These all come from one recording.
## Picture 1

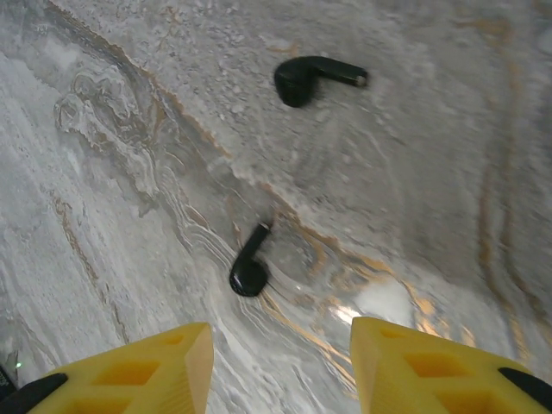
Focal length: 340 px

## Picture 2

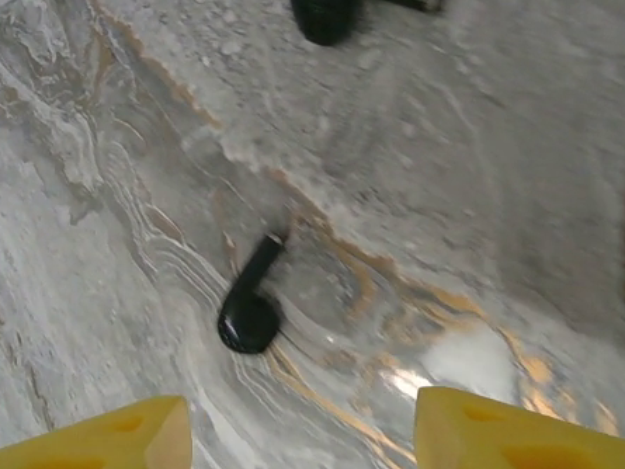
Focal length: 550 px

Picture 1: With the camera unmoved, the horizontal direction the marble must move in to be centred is right.
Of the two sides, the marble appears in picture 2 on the left.
